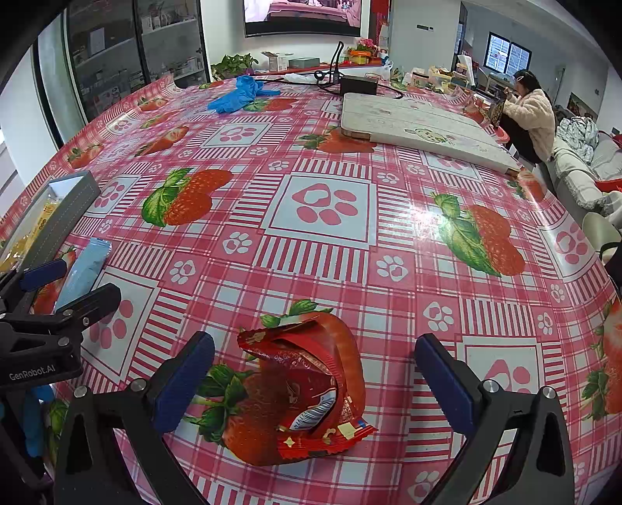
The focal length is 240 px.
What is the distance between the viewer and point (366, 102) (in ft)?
0.967

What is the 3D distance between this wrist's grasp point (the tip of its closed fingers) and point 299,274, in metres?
0.033

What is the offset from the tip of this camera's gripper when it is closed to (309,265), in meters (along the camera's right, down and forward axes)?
(-0.003, -0.037, 0.009)

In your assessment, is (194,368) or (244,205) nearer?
(194,368)

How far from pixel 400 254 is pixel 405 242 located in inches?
0.45

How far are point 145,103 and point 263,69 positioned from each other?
1.878 metres

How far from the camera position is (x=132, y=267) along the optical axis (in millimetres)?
137

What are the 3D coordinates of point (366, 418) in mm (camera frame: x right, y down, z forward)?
(24, 69, 91)

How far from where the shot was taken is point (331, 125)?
25.7 cm

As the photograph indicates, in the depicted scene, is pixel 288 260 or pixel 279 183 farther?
pixel 279 183

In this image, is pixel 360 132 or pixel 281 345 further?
pixel 360 132

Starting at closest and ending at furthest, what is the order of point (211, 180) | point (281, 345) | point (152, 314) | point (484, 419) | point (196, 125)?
point (484, 419), point (281, 345), point (152, 314), point (211, 180), point (196, 125)

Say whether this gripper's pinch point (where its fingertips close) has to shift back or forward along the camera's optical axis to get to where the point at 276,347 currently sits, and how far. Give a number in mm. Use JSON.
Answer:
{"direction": "back", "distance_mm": 47}

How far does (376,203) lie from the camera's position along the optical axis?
0.553 ft

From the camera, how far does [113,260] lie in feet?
0.464

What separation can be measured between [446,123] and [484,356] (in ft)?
1.065

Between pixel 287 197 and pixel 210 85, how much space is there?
589mm

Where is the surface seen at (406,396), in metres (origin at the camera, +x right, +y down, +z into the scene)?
(0.044, 0.062, 0.096)

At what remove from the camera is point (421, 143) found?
0.220m

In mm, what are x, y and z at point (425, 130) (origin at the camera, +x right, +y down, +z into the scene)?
(138, -168, 240)

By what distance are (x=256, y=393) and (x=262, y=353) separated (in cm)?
3.3

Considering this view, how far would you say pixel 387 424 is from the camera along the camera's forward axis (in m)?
0.088

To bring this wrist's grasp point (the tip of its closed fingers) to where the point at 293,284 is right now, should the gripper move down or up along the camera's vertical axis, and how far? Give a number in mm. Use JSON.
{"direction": "up", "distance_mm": 26}

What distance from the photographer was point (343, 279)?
13.3 cm

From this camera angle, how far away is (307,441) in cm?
6.7

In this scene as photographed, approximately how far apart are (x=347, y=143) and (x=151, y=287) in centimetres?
22.2

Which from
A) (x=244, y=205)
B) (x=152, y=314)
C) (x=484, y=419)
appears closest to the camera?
(x=484, y=419)
